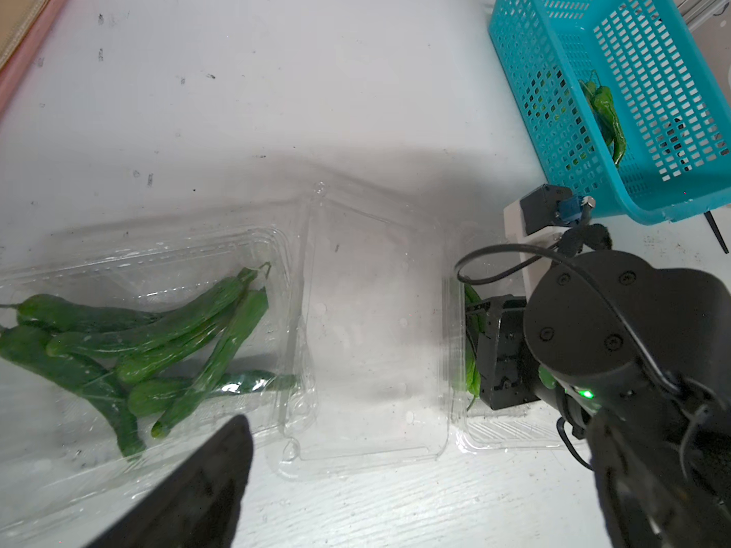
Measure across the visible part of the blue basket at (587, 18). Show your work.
Real size ≈ 25.3 cm
Opposite edges: (522, 115), (689, 33)
Apparent size = √((689 − 522)² + (115 − 33)²) = 186 px
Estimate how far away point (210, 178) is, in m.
0.297
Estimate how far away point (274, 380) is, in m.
0.269
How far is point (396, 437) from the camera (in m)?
0.289
